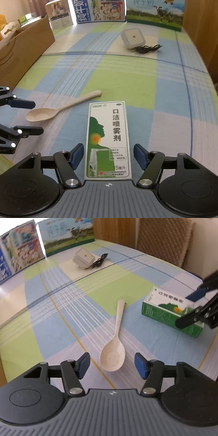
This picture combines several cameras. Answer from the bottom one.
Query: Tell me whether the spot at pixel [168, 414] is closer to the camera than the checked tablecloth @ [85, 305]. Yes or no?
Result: yes
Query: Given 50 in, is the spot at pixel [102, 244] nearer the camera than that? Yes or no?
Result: yes
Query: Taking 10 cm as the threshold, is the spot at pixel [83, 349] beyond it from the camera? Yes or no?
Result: yes
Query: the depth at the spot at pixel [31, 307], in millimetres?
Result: approx. 275 mm
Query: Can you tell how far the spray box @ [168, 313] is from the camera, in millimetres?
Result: approx. 187 mm
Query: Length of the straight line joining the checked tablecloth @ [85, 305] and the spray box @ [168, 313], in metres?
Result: approx. 0.164 m
